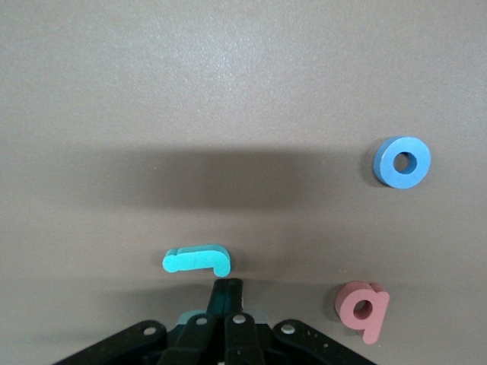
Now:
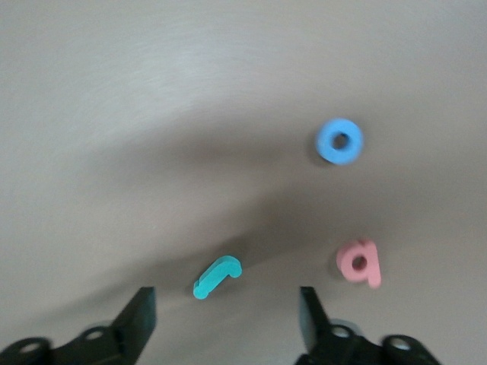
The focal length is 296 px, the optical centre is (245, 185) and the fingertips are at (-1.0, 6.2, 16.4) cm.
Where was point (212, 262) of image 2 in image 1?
[200, 244]
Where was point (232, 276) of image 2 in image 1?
[216, 272]
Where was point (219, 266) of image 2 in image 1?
[206, 252]
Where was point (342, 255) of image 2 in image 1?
[346, 293]
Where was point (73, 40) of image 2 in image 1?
out of view
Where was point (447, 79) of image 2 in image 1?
out of view
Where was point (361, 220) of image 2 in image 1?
[385, 262]
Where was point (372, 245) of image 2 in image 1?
[385, 295]
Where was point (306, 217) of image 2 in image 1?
[326, 234]
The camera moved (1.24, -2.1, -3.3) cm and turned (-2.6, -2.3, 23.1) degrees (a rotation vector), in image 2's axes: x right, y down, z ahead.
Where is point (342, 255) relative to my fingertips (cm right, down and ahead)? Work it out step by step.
Same point in image 1: (346, 293)
Lens distortion: small
Without the rotation = (346, 293) rotated by (2.6, 2.3, -23.1) degrees = (390, 230)
Disparity in x = 390 - 342 = 48 px
Pixels from centre = 390 - 245 = 145 px
Depth = (focal length · move right - pixels from centre · move ahead) / disparity = (296 · 1.24 - 145 · (-3.3)) / 48 = (367.04 - (-478.5)) / 48 = 845.54 / 48 = 17.6 cm
Right of the camera = (x - centre x) · depth / focal length = (342 - 245) · 17.6 / 296 = 5.8 cm
Down from the camera = (y - centre y) · depth / focal length = (255 - 185) · 17.6 / 296 = 4.2 cm
Offset = (right, down, depth) - fingertips = (5.8, 4.2, 17.6) - (-1.0, 6.2, 16.4) = (6.8, -2.0, 1.2) cm
Between the fingers? no
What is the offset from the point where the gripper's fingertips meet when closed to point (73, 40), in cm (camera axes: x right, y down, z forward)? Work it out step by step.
Same point in image 1: out of view, so can't triangulate
Depth ≈ 14.7 cm
Right of the camera ≈ -8.7 cm
Down from the camera ≈ -7.3 cm
Offset = (right, down, depth) - fingertips = (-8.7, -7.3, 14.7) - (-1.0, 6.2, 16.4) = (-7.7, -13.5, -1.7) cm
Between the fingers? no
